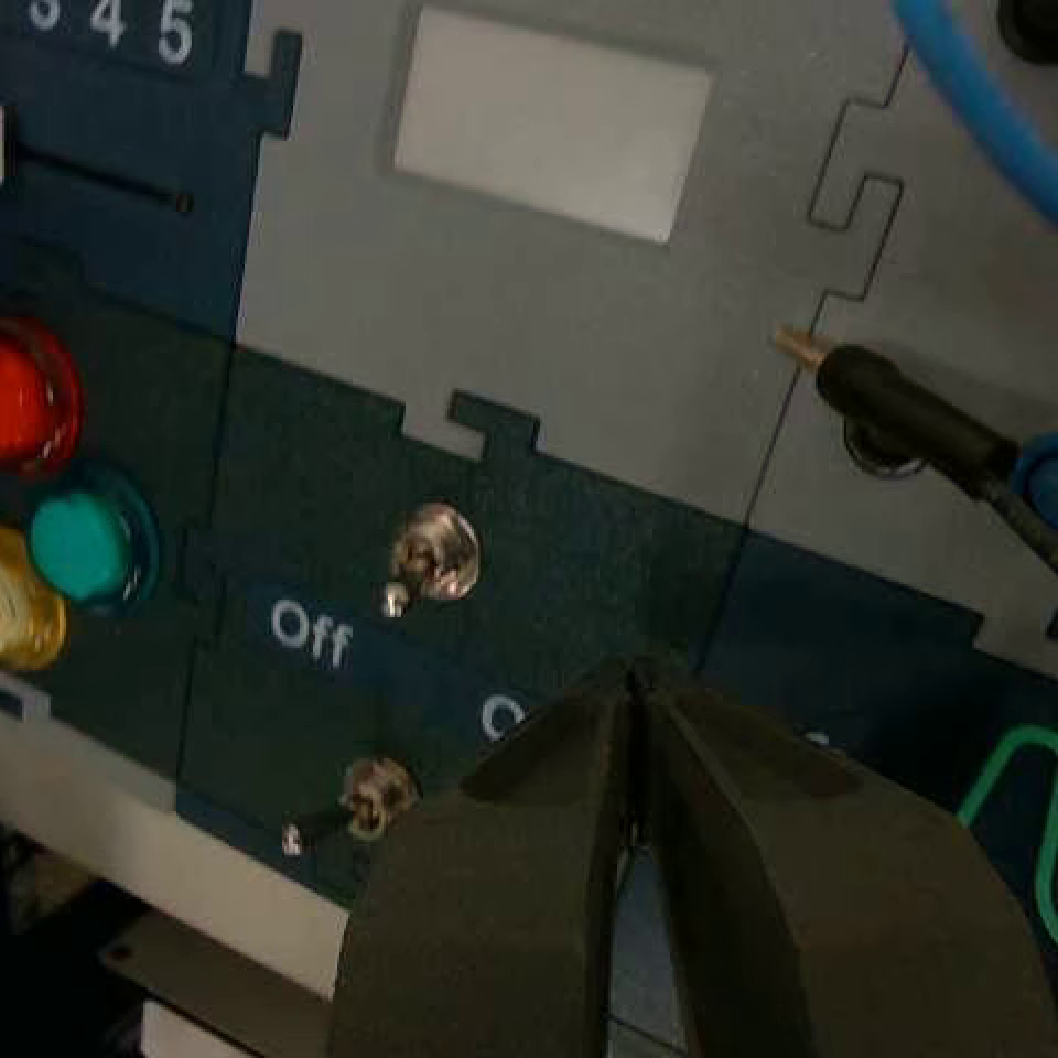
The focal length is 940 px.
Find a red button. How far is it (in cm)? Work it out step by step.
Position in the image: (14, 391)
Edge pixels: (13, 320), (13, 468)
Size in the image = 468 - 320 = 148 px
Real size ~ 3.0 cm
Distance from the camera = focal length * real size / size in the image = 940 * 3.0 / 148 = 19.1 cm
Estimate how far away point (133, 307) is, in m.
0.18
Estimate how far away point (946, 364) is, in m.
0.13
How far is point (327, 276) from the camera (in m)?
0.16
